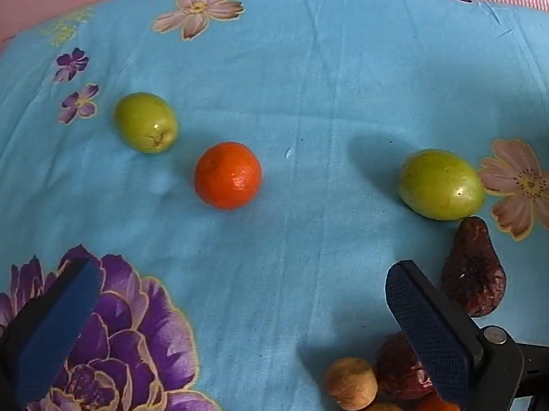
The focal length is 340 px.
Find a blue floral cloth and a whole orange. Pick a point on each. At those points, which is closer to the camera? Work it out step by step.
Blue floral cloth: at (290, 78), depth ≈ 24.3 cm
Whole orange: at (227, 174), depth ≈ 18.5 cm
Compare the depths: 18.5 < 24.3
Closer to the camera: whole orange
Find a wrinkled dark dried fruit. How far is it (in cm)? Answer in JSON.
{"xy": [470, 275], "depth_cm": 12.7}
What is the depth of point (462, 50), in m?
0.228
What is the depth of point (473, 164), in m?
0.182
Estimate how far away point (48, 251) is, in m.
0.201
